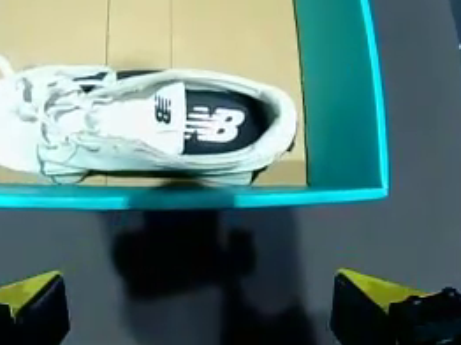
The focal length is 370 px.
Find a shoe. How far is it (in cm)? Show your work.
Pixel: (60, 122)
Edges: (129, 173), (135, 73)
Span in the image = √((135 - 129)² + (173 - 73)²) = 100 px
Physical span ≈ 7.4 cm
Distance from the camera = focal length · physical span / span in the image = 370 · 7.4 / 100 = 27.4 cm
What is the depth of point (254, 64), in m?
0.389
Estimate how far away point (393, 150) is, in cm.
41.4
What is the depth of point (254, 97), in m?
0.312
